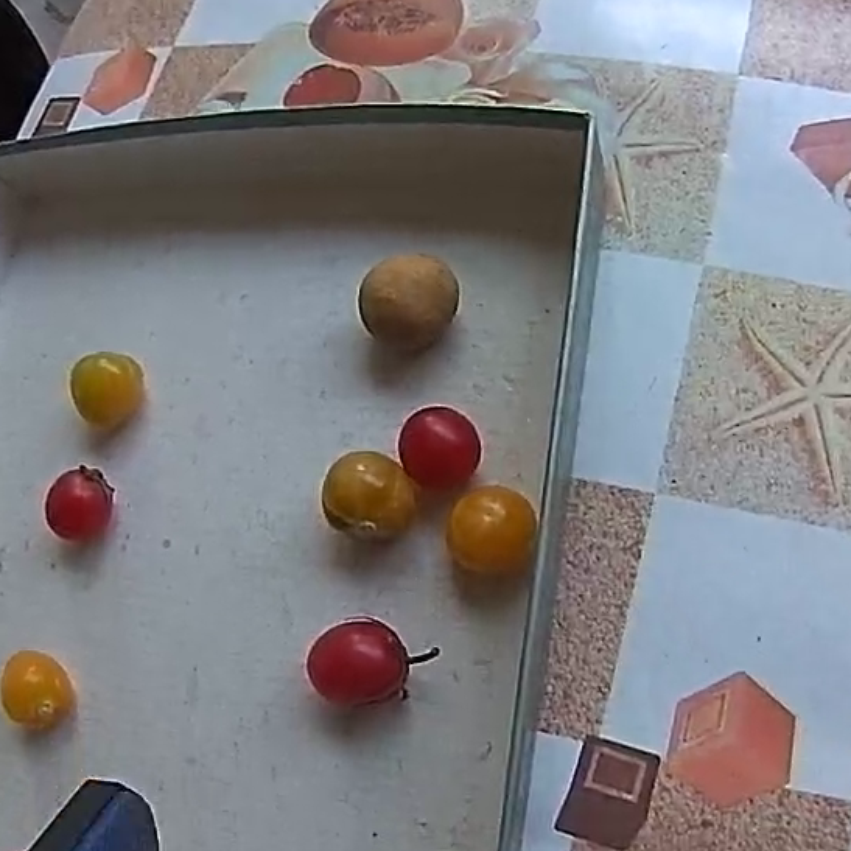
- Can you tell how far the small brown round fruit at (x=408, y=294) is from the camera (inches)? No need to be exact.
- Around 9 in.
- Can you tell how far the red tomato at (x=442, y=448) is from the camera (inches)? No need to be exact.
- Around 9 in.
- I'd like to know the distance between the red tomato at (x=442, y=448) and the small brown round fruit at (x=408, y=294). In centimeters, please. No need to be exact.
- Around 4 cm.
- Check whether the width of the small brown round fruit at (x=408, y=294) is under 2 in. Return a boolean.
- True
